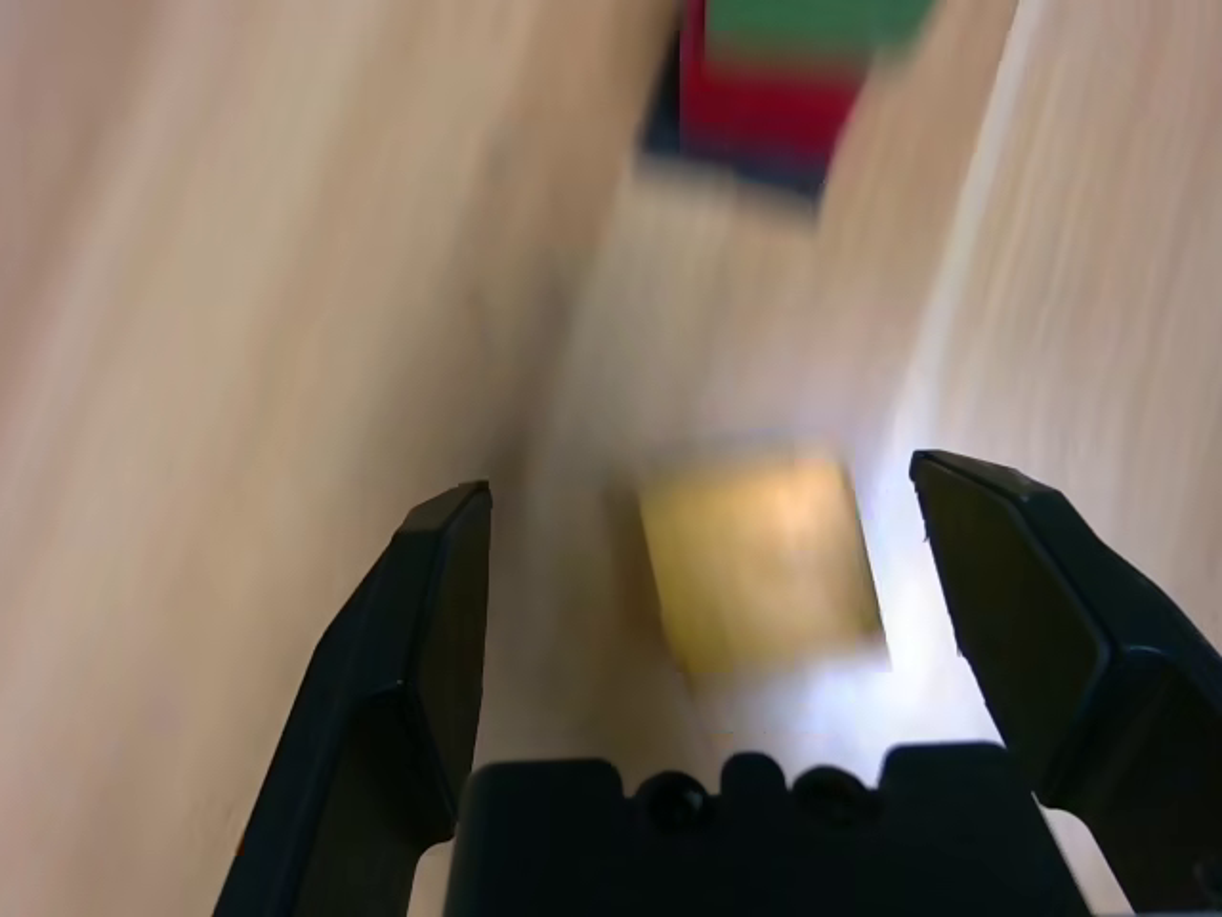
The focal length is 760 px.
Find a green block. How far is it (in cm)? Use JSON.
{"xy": [757, 29], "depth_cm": 15.2}
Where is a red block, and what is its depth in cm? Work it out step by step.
Position in the image: (736, 109)
Opposite edges: (682, 65), (837, 136)
Span in pixels = sqrt((837 - 682)^2 + (136 - 65)^2) = 170 px
True span: about 4.1 cm
Distance from the camera = focal length * true span / span in pixels = 760 * 4.1 / 170 = 18.3 cm
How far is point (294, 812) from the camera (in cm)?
6.2
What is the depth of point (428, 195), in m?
0.20
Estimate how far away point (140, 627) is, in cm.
18.9
